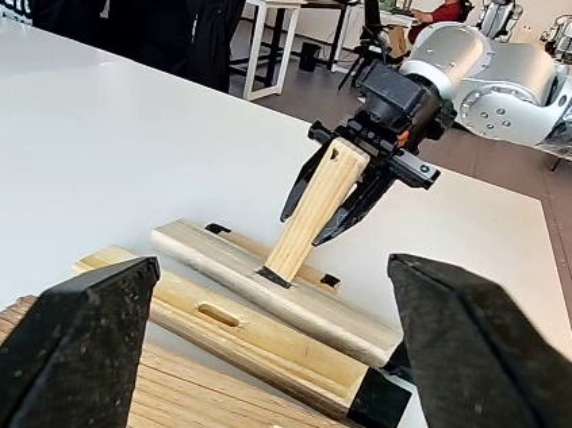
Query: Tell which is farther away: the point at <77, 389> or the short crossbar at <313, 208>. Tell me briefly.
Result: Probably the short crossbar at <313, 208>.
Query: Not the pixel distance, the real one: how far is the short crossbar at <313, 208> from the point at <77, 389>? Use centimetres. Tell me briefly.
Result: roughly 23.2 cm
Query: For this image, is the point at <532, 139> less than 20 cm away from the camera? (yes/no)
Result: No.
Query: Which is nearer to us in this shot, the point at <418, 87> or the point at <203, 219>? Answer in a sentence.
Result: The point at <418, 87> is closer to the camera.
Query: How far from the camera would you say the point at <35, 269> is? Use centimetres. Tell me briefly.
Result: Looks like 28.6 cm.
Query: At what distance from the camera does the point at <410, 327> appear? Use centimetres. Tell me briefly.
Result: Depth: 8.8 cm.
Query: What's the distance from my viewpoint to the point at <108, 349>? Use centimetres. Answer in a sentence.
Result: It's about 7.1 cm away.
